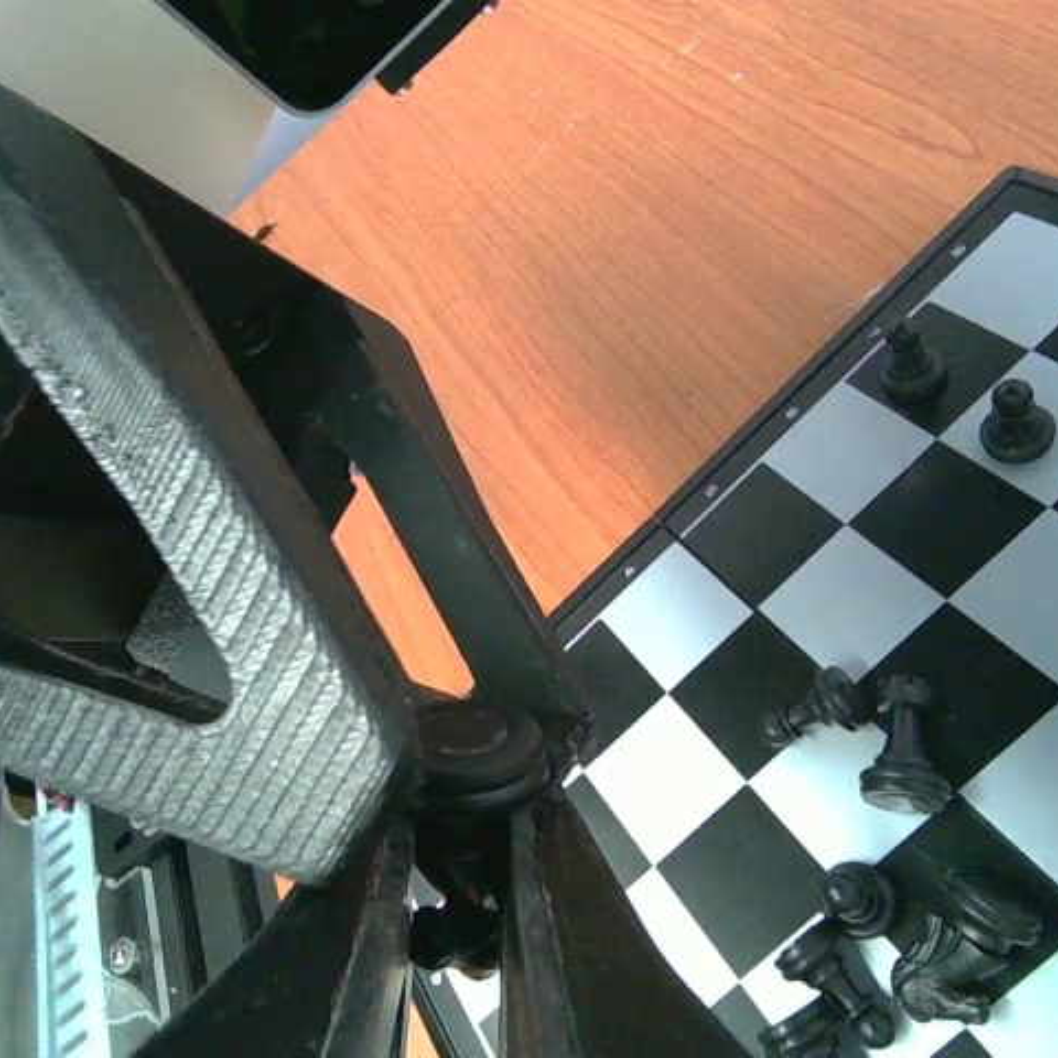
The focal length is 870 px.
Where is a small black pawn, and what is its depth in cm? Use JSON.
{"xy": [902, 781], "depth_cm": 18.1}
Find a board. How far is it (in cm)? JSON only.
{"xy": [858, 538], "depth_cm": 22.2}
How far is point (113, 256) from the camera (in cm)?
7.8
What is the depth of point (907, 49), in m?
0.300
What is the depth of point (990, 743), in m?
0.187
